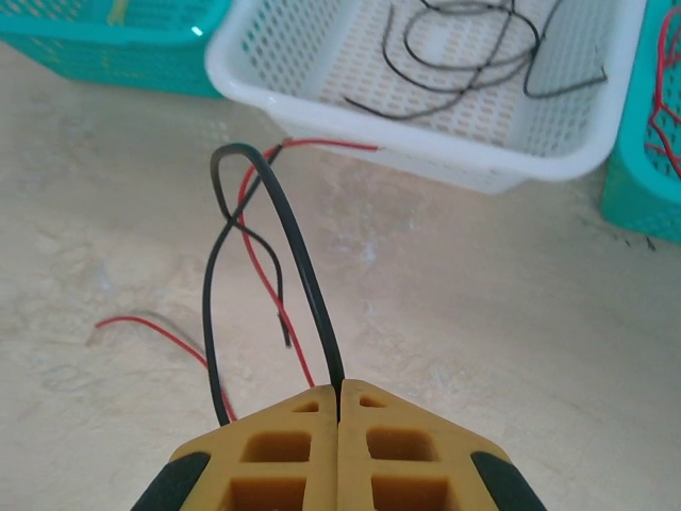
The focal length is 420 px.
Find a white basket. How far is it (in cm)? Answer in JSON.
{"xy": [447, 160], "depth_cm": 24.4}
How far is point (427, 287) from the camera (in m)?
0.325
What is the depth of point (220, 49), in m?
0.284
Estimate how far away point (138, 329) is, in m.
0.334
